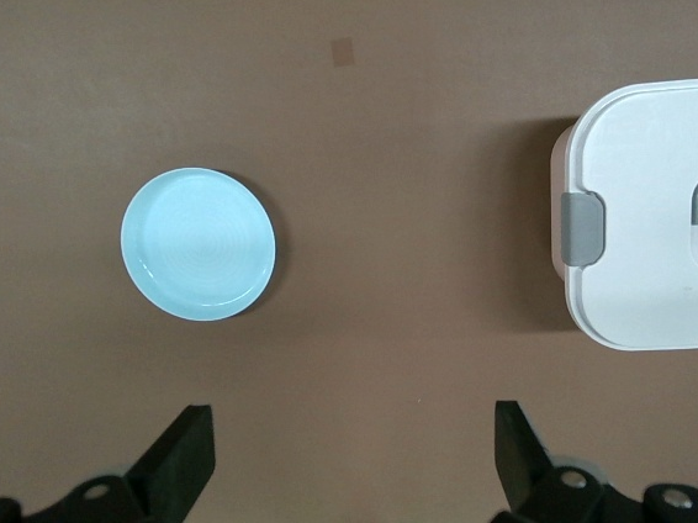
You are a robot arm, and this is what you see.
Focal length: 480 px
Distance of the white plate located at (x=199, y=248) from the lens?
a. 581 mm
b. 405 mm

a. 581 mm

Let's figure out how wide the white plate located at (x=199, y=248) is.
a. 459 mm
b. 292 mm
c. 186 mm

c. 186 mm

